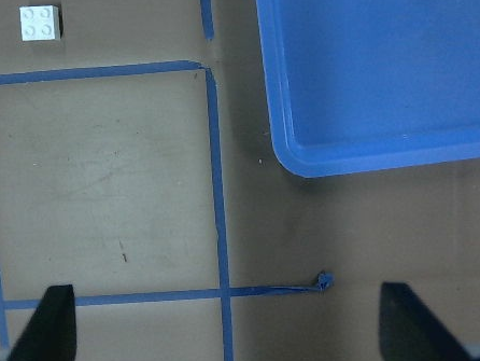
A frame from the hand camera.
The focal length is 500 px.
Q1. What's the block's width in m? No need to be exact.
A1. About 0.04 meters

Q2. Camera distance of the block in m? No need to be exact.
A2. About 0.49 meters

